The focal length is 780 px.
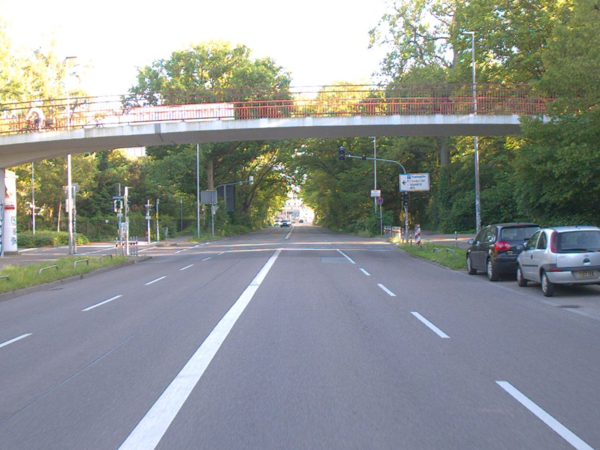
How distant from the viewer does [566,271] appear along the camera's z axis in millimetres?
16338

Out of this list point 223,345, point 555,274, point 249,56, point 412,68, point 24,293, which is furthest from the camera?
point 249,56

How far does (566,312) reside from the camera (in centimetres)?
1354

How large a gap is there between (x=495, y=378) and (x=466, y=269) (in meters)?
18.0

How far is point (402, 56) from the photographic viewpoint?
6971cm

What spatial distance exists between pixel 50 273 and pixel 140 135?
11275 millimetres

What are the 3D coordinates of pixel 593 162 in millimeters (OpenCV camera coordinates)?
(9476, -1912, 24866)

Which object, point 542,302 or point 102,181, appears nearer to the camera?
point 542,302

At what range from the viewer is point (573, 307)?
14417 mm

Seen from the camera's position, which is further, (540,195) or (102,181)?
(102,181)

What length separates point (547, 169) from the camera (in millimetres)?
27048

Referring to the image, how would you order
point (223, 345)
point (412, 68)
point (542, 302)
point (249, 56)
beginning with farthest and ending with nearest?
point (249, 56), point (412, 68), point (542, 302), point (223, 345)

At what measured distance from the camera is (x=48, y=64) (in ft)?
228

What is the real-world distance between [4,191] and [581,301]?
2835 centimetres

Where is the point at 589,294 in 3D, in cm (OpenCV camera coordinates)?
(615, 142, 1641)

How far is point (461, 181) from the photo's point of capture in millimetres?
69426

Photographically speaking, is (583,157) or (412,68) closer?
(583,157)

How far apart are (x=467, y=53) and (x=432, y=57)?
22262 mm

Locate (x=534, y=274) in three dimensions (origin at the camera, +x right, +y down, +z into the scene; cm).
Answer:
(547, 109, 1795)

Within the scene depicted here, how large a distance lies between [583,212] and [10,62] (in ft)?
199

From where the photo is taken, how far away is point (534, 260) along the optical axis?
17312mm

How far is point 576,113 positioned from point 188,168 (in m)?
49.9

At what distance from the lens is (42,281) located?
22.2 metres
